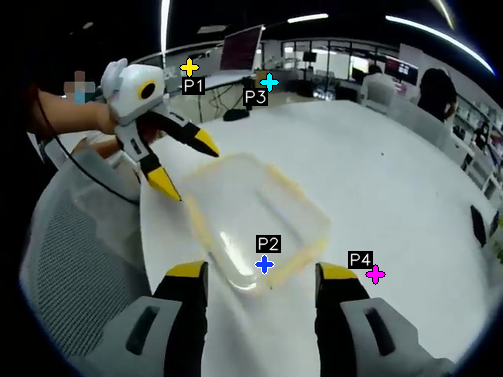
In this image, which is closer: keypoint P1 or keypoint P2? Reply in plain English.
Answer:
Keypoint P2.
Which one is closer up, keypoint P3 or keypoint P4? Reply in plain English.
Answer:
It looks like keypoint P4 is nearer.
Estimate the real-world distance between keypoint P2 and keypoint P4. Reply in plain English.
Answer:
Best guess: 150 millimetres.
